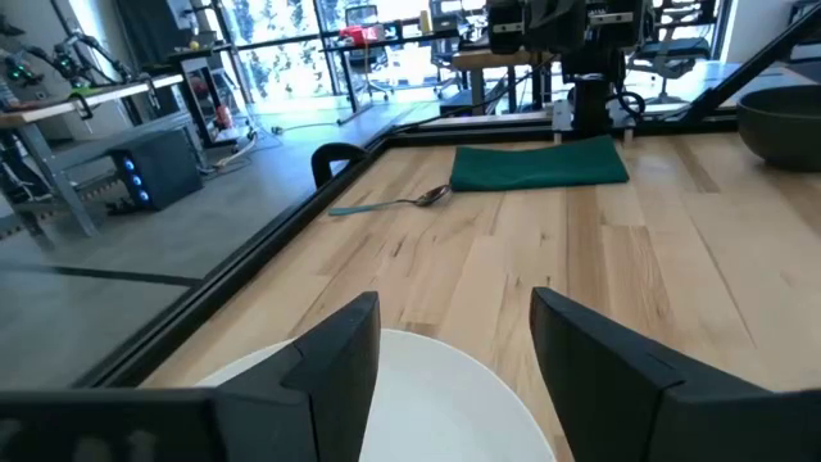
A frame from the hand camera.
Check whether the end effector's approach axis comes within 37 millimeters of the spoon. Format: JSON
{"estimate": false}

Forward distance along the gripper's pointing direction, fingertips to the spoon, in mm? Format: JSON
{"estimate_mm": 441}

